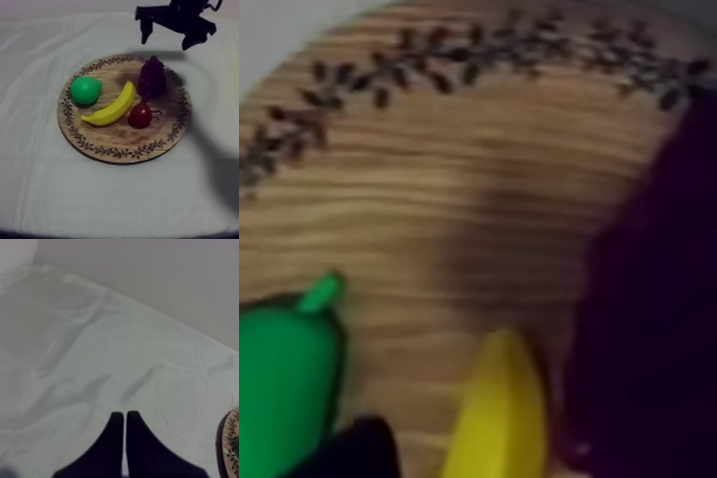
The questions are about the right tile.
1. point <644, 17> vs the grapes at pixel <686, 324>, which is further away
Point <644, 17>.
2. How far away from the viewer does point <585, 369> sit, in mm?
220mm.
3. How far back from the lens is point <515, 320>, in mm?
274mm.
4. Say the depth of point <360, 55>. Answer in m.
0.282m.
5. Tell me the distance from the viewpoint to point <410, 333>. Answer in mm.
292mm.
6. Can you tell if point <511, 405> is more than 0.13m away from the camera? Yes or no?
Yes.
